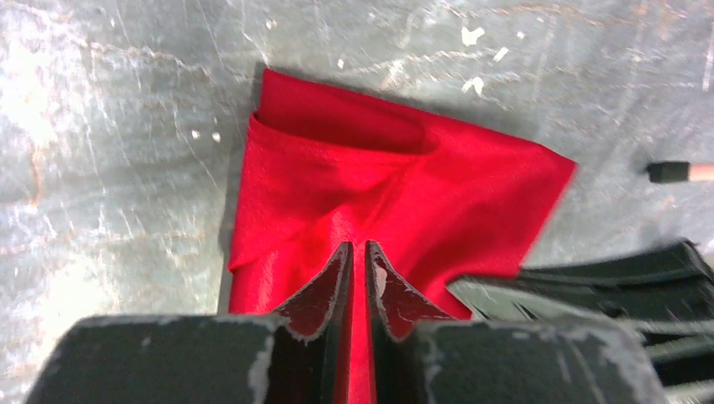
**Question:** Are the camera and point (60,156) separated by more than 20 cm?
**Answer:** Nope

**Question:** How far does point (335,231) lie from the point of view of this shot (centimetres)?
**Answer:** 17.1 cm

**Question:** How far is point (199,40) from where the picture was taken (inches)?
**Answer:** 4.6 in

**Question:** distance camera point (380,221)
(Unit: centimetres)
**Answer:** 18.5 cm

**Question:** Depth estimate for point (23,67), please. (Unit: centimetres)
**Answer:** 10.2 cm

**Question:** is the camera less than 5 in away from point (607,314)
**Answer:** Nope

